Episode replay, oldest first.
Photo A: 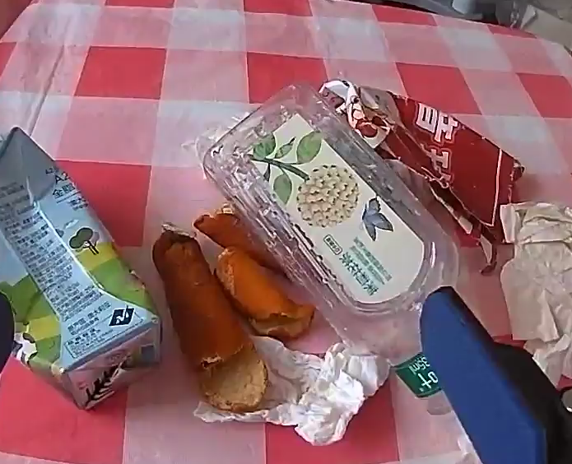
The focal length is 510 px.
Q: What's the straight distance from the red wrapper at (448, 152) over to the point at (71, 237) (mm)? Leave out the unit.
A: 215
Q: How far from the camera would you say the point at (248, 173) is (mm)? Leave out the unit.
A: 187
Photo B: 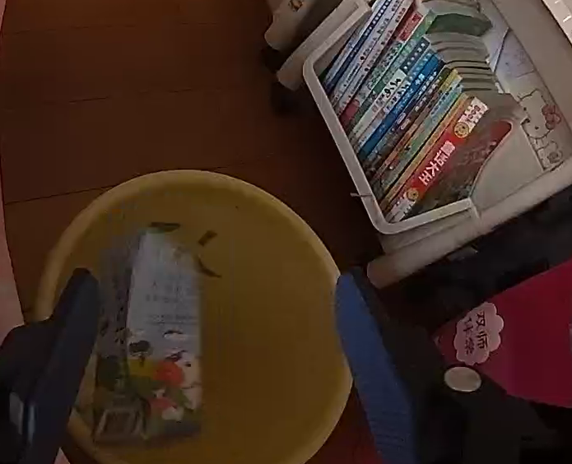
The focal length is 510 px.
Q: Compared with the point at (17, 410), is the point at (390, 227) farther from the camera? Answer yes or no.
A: Yes.
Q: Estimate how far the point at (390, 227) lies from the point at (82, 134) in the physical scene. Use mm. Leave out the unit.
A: 421
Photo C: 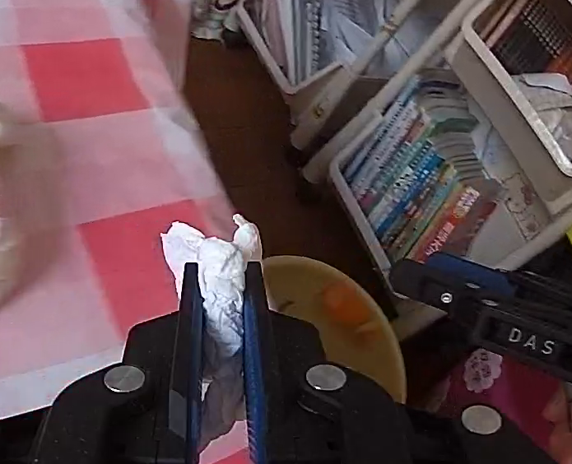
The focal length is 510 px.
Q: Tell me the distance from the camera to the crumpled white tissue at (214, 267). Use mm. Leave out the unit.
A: 119
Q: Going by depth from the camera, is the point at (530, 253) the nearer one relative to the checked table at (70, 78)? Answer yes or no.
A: No.
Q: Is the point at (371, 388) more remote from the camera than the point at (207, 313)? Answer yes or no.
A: No.
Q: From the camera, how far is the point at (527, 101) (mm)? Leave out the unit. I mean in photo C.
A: 557
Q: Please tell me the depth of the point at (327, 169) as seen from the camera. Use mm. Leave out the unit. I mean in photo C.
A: 881
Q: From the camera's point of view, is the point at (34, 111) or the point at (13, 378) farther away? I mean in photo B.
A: point at (34, 111)
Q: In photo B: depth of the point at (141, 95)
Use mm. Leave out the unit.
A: 682
